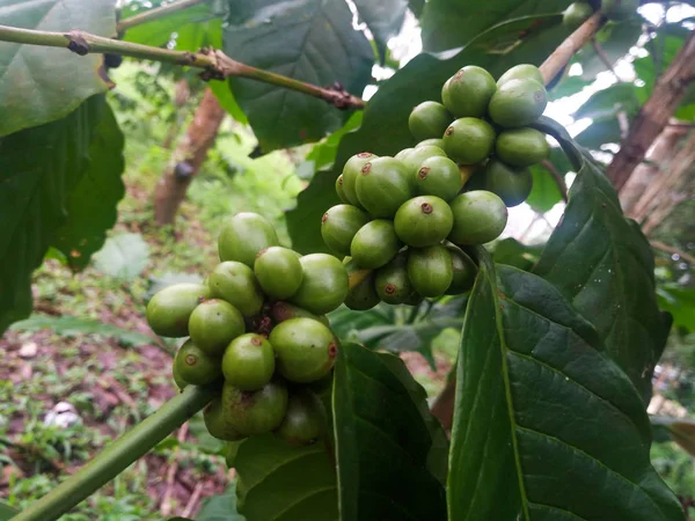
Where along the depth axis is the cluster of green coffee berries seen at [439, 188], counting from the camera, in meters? 0.167 m
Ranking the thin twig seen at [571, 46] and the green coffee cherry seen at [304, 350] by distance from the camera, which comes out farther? the thin twig
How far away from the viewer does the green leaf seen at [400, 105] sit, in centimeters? 22.8 cm
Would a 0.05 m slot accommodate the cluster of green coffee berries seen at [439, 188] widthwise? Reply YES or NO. YES
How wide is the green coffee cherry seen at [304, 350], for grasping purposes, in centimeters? 1.3 cm
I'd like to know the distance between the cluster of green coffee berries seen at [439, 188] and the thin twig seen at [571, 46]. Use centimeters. 7.0 cm
